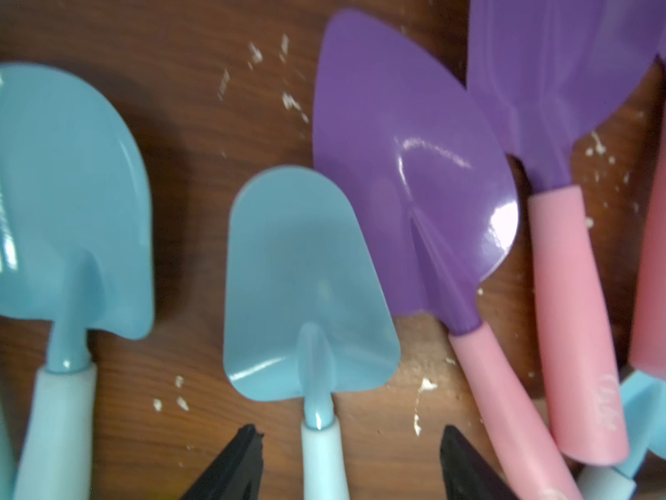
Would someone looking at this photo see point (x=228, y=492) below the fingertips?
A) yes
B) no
A
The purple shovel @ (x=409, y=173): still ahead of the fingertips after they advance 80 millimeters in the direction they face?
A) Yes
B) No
B
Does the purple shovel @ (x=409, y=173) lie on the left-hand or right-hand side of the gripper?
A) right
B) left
A
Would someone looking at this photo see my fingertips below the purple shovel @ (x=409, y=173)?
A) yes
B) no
A
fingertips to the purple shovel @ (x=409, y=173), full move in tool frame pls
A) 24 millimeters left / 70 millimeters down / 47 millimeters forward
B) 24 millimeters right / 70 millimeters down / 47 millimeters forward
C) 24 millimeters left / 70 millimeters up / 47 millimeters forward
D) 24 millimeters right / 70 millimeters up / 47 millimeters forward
D
